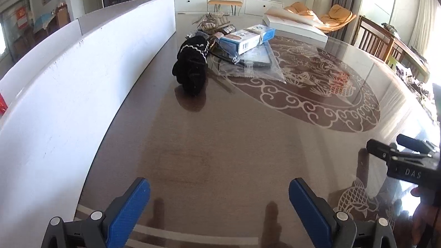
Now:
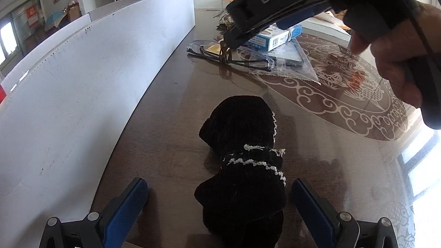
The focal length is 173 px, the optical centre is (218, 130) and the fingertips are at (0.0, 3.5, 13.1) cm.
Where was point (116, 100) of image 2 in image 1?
[103, 101]
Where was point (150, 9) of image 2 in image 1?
[134, 19]
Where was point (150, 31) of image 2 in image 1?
[134, 39]
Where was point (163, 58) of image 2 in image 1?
[145, 63]
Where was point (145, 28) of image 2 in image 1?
[129, 36]
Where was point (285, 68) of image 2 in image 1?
[252, 69]
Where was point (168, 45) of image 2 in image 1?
[149, 51]
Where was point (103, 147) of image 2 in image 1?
[94, 140]
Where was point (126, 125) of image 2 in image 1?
[112, 122]
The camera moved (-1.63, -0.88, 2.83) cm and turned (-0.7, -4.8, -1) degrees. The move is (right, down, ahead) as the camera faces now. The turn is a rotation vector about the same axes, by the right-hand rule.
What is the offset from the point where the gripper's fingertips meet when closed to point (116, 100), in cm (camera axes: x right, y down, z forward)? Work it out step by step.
Match in image 1: (103, 101)
Lens distortion: too large to triangulate
Depth ≈ 13.5 cm
Right of the camera ≈ -9.2 cm
Down from the camera ≈ -2.7 cm
From the fingertips = (right, down, depth) − fingertips = (-9.2, -2.7, 13.5) − (0.0, 3.5, 13.1) = (-9.2, -6.2, 0.4) cm
Between the fingers? no
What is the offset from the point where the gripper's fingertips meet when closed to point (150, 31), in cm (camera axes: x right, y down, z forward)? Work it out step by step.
Match in image 1: (134, 39)
Lens distortion: too large to triangulate
Depth ≈ 16.8 cm
Right of the camera ≈ -8.0 cm
Down from the camera ≈ -11.7 cm
From the fingertips = (right, down, depth) − fingertips = (-8.0, -11.7, 16.8) − (0.0, 3.5, 13.1) = (-8.0, -15.2, 3.7) cm
Between the fingers? no
